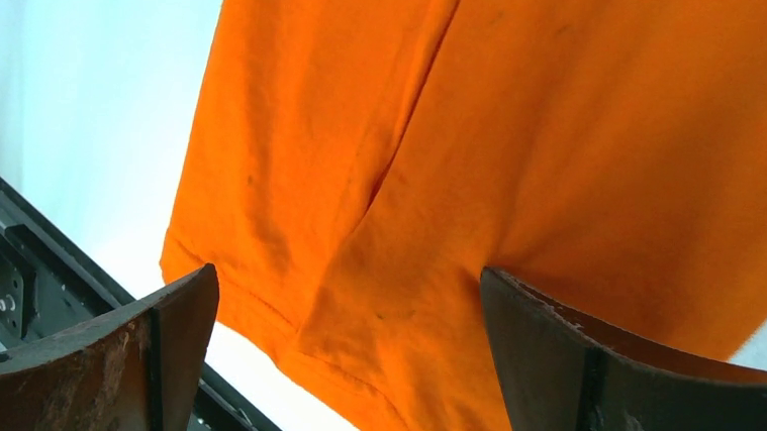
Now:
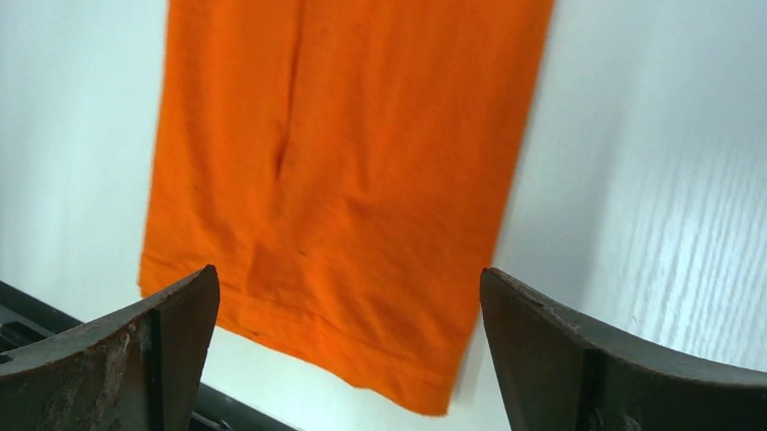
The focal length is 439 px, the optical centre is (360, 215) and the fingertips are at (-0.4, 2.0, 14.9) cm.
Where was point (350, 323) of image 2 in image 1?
[425, 426]
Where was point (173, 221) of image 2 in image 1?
[212, 207]
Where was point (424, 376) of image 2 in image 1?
out of view
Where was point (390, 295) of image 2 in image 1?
[488, 416]
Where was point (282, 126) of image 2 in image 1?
[389, 142]
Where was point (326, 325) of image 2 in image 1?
[392, 412]
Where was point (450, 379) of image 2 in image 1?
out of view
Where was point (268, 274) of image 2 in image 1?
[329, 329]
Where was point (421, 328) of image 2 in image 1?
out of view
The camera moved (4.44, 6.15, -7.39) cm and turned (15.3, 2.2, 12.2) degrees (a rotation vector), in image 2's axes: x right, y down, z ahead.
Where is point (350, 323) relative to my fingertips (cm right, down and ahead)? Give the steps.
Same point in image 1: (425, 426)
Lens distortion: small
Corrected for the turn = (425, 426) rotated by (-15.3, -2.2, -12.2) degrees = (483, 571)
Parallax in y = 571 - 323 = 248 px
Pixels from centre = 571 - 215 = 356 px
Depth = (focal length * move down - pixels from centre * move ahead) / parallax = (439 * 6.15 - 356 * (-7.39)) / 248 = (2699.85 - (-2630.84)) / 248 = 5330.69 / 248 = 21.5 cm
Right of the camera = (x - centre x) * depth / focal length = (350 - 360) * 21.5 / 439 = -0.5 cm
Down from the camera = (y - centre y) * depth / focal length = (323 - 215) * 21.5 / 439 = 5.3 cm
From the fingertips = (right, down, depth) - fingertips = (-0.5, 5.3, 21.5) - (-0.4, 2.0, 14.9) = (-0.1, 3.3, 6.6) cm
Between the fingers? no
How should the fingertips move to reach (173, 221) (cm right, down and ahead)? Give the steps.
Same point in image 1: (212, 207)
Lens distortion: small
Corrected for the turn = (212, 207) rotated by (-15.3, -2.2, -12.2) degrees = (201, 362)
Parallax in y = 362 - 221 = 141 px
Pixels from centre = 362 - 215 = 147 px
Depth = (focal length * move down - pixels from centre * move ahead) / parallax = (439 * 6.15 - 147 * (-7.39)) / 141 = (2699.85 - (-1086.33)) / 141 = 3786.18 / 141 = 26.9 cm
Right of the camera = (x - centre x) * depth / focal length = (173 - 360) * 26.9 / 439 = -11.5 cm
Down from the camera = (y - centre y) * depth / focal length = (221 - 215) * 26.9 / 439 = 0.4 cm
From the fingertips = (right, down, depth) - fingertips = (-11.5, 0.4, 26.9) - (-0.4, 2.0, 14.9) = (-11.1, -1.6, 12.0) cm
Between the fingers? no
